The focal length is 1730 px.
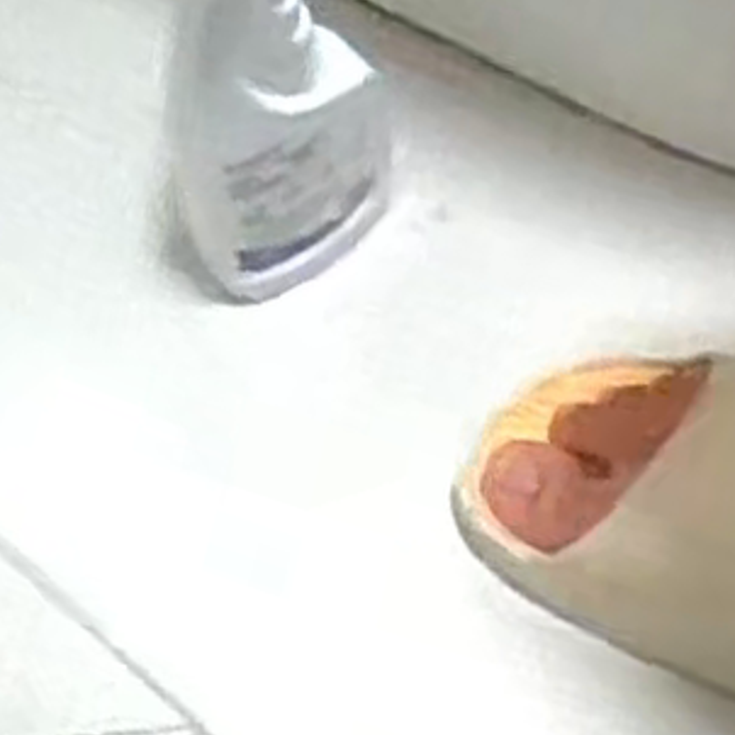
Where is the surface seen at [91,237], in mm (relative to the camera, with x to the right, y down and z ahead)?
(-130, -61, 812)

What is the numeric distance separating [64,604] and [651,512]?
0.250 m

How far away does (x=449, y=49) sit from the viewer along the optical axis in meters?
0.828

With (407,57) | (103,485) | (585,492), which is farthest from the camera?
(407,57)

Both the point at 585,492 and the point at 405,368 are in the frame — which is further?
the point at 405,368

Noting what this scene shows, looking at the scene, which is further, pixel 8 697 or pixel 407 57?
pixel 407 57

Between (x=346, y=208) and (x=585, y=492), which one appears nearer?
(x=585, y=492)

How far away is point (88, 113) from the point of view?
83.9cm

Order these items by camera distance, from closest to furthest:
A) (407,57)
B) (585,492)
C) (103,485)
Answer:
(585,492) → (103,485) → (407,57)

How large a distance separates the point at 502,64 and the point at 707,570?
0.278 metres

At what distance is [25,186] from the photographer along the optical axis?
821 mm

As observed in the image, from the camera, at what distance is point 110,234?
31.97 inches

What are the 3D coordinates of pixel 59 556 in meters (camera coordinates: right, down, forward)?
(-0.131, 0.080, 0.746)

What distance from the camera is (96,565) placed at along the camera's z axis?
0.745 meters

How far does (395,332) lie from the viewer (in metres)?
0.788

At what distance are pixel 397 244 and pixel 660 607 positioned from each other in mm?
214

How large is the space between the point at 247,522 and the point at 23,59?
26.4 centimetres

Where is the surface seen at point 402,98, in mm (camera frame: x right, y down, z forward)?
(16, -125, 796)

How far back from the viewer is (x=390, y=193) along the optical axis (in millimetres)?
794

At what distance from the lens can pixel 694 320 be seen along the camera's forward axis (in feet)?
2.550

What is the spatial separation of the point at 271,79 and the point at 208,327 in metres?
0.170

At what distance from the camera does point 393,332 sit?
789 mm

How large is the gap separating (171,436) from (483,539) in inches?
5.98
